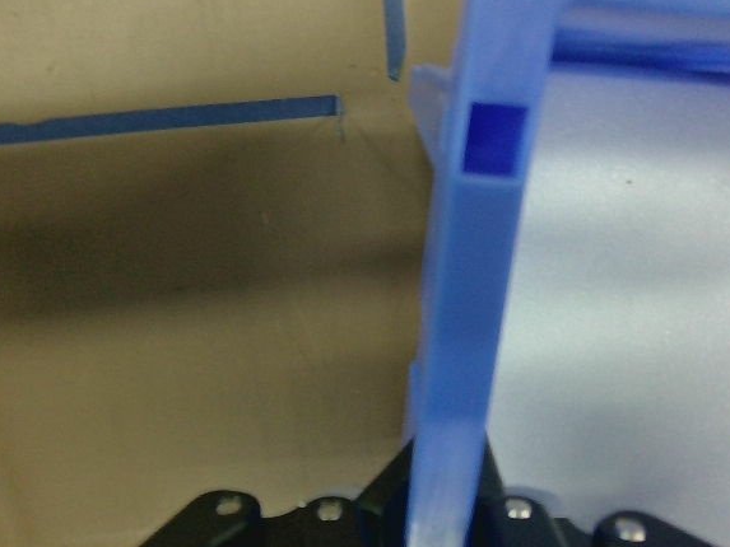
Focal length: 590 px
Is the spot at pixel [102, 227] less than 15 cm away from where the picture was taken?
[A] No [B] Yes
[A] No
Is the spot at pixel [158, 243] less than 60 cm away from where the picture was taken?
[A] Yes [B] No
[A] Yes
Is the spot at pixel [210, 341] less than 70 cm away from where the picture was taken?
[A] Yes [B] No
[A] Yes
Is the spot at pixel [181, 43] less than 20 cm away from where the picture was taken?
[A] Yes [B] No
[B] No
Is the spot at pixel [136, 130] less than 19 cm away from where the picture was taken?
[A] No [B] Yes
[A] No
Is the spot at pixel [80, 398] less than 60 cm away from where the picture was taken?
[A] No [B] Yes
[B] Yes
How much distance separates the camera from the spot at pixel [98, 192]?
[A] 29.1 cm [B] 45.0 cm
[A] 29.1 cm
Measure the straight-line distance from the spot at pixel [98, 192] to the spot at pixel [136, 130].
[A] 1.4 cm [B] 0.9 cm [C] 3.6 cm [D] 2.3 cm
[C] 3.6 cm
